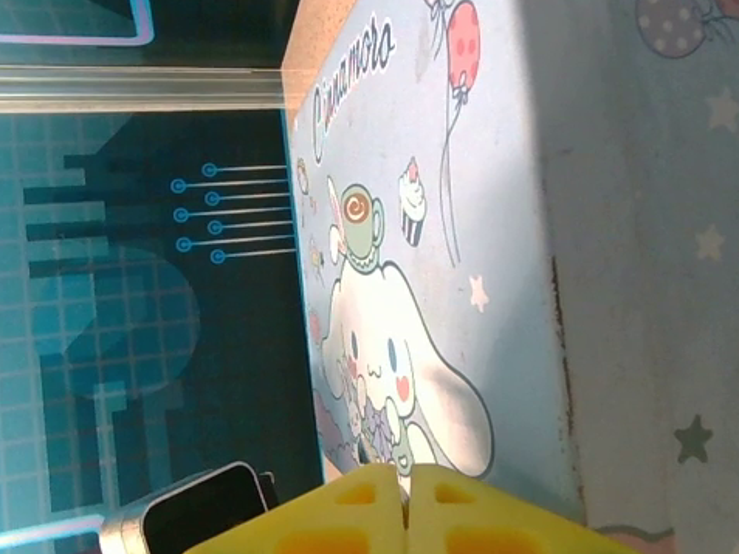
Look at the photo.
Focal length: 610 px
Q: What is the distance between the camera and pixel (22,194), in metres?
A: 0.713
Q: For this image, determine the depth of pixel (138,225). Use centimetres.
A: 74.2
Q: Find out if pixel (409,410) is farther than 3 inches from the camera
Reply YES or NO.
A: YES
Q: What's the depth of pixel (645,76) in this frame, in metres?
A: 0.082
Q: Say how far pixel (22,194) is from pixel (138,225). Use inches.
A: 5.1
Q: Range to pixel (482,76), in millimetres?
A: 85
